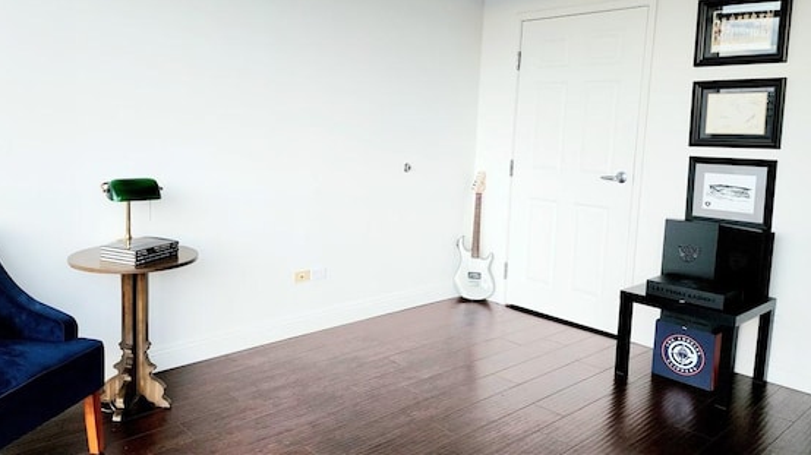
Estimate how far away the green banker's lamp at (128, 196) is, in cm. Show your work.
Endpoints: (129, 177), (129, 245)
Real size ≈ 29.7 cm
Size in pixels = 245 − 177 = 68 px
Focal length ≈ 600 px
Distance from the camera = focal length × real size ÷ size in pixels = 600 × 29.7 ÷ 68 = 262.1 cm
